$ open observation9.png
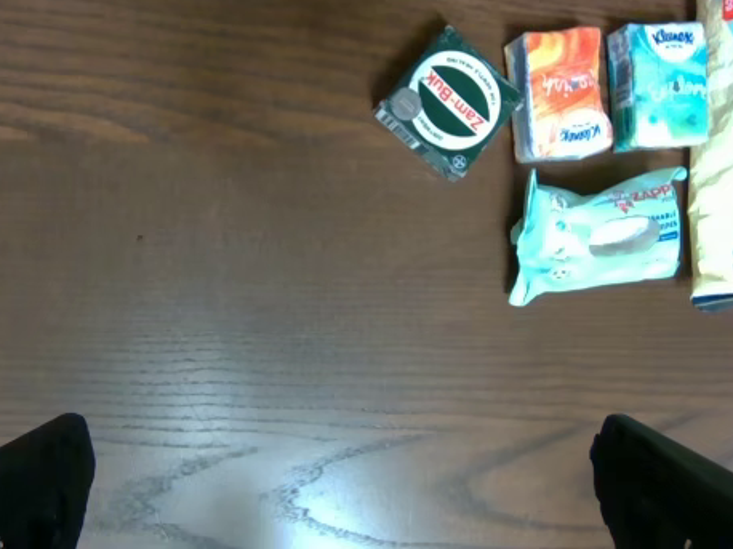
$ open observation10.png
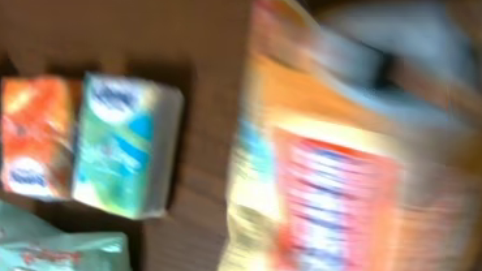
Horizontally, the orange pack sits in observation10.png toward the left.
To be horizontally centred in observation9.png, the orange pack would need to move left.
